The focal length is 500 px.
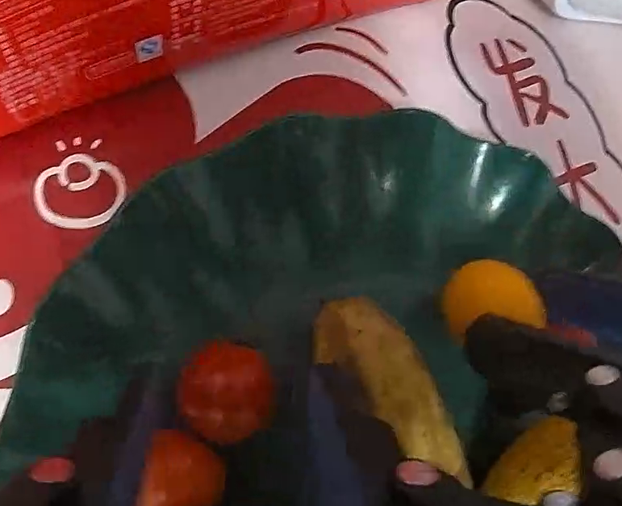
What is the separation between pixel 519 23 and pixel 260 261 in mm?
200

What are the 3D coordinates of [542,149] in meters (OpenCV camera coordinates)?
(0.109, -0.047, 0.209)

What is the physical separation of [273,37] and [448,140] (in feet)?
0.260

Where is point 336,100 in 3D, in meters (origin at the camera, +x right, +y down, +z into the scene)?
(0.011, -0.060, 0.192)

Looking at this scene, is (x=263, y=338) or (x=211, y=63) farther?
(x=211, y=63)

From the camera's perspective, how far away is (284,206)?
0.500 ft

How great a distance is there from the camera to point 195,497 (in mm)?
118

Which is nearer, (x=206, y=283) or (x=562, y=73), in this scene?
(x=206, y=283)

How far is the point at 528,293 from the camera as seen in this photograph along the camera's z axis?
14.7 centimetres

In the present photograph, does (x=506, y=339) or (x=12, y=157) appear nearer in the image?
(x=506, y=339)

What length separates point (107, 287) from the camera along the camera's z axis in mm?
130

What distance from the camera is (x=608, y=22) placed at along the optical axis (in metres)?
0.254

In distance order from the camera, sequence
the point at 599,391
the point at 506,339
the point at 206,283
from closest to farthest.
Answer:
the point at 599,391 → the point at 506,339 → the point at 206,283

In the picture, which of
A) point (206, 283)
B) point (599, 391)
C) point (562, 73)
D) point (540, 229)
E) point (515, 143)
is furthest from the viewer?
point (562, 73)

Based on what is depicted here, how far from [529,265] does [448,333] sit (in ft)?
0.138

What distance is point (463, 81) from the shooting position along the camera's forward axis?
210mm

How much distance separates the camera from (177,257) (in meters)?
0.140

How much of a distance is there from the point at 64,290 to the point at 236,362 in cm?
5.2

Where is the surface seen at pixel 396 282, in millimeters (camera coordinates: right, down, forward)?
(28, 10, 161)

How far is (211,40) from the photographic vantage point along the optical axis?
0.164 meters

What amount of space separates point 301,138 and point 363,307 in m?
0.056

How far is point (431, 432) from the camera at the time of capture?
0.122m

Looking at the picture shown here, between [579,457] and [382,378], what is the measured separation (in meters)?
0.056
